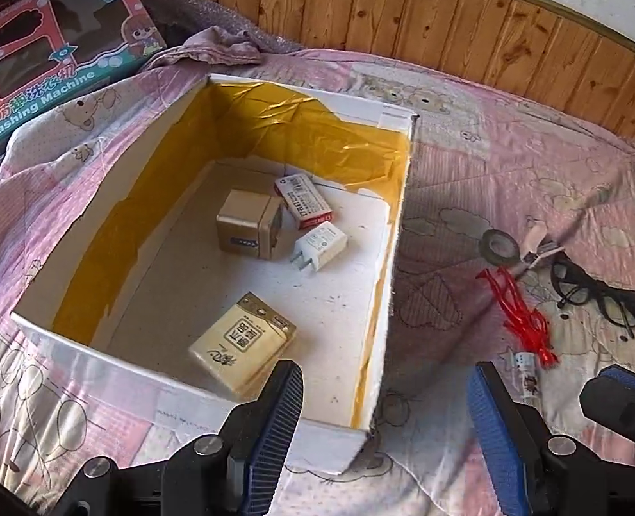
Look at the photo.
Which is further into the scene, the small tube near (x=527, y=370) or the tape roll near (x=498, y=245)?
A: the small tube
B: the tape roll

B: the tape roll

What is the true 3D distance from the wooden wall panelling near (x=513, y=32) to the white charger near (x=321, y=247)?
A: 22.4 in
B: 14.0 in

A: 22.4 in

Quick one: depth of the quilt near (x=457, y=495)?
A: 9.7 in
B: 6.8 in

A: 9.7 in

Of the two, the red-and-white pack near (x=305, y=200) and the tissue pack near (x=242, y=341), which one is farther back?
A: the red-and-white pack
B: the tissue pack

A: the red-and-white pack

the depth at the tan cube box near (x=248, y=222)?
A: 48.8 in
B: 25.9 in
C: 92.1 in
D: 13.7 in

D: 13.7 in

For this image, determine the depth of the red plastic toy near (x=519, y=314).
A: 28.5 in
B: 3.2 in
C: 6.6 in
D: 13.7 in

D: 13.7 in

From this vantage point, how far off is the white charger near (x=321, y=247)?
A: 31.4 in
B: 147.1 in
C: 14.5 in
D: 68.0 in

C: 14.5 in

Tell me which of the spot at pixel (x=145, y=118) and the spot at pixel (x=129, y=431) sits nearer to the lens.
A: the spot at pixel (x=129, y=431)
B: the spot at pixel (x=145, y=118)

A: the spot at pixel (x=129, y=431)

